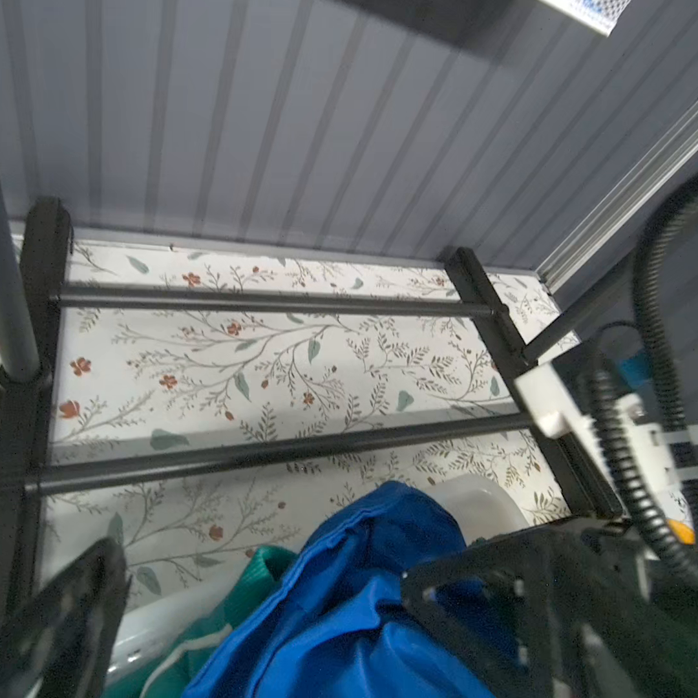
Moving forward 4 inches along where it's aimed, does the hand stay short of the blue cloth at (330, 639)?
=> No.
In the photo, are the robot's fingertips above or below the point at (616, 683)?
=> Above.
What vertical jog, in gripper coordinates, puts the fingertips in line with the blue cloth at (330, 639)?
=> Down: 5.5 inches.
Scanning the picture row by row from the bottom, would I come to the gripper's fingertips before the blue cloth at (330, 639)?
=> No.
